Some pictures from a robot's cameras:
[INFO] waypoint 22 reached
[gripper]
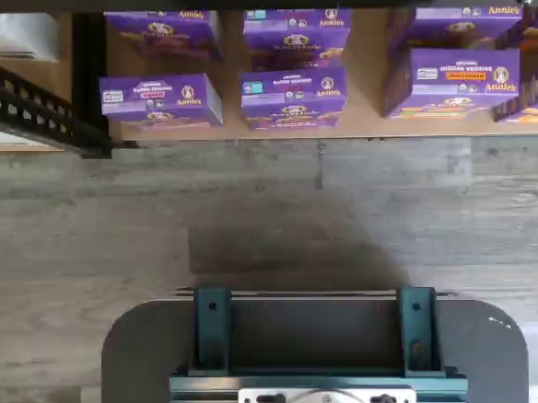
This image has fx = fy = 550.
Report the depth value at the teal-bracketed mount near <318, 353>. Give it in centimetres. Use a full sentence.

The camera is separated from the teal-bracketed mount near <318, 353> by 65.8 cm.

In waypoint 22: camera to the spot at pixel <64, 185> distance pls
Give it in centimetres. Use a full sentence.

The range from the camera to the spot at pixel <64, 185> is 100.1 cm.

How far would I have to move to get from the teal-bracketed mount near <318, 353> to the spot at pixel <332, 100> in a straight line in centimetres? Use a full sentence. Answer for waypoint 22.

distance from the teal-bracketed mount near <318, 353> to the spot at pixel <332, 100> is roughly 31.9 cm

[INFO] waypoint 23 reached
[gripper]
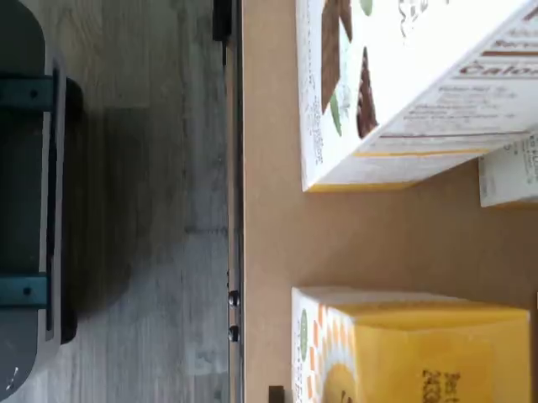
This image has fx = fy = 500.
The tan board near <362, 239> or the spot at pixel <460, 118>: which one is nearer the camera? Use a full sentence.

Checking the tan board near <362, 239> against the spot at pixel <460, 118>, the one with less depth is the spot at pixel <460, 118>.

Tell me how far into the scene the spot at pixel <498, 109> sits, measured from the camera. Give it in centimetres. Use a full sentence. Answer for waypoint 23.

The camera is separated from the spot at pixel <498, 109> by 11.8 cm.

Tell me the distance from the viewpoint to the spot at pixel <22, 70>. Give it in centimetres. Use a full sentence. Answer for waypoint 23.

Measured from the camera, the spot at pixel <22, 70> is 63.1 cm away.

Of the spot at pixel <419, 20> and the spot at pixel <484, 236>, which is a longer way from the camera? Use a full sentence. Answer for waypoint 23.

Of the spot at pixel <419, 20> and the spot at pixel <484, 236>, the one farther from the camera is the spot at pixel <484, 236>.

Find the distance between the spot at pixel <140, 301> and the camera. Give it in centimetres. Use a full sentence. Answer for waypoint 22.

From where the picture was taken, the spot at pixel <140, 301> is about 99.1 cm away.

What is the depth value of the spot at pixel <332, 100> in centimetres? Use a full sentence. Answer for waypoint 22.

The estimated depth of the spot at pixel <332, 100> from the camera is 71.8 cm.

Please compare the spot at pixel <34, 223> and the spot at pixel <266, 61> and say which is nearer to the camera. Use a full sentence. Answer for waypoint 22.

Between the spot at pixel <34, 223> and the spot at pixel <266, 61>, the lens is nearest to the spot at pixel <266, 61>.

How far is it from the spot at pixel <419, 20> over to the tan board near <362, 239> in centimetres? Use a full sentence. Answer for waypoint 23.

The actual distance between the spot at pixel <419, 20> and the tan board near <362, 239> is close to 16.7 cm.

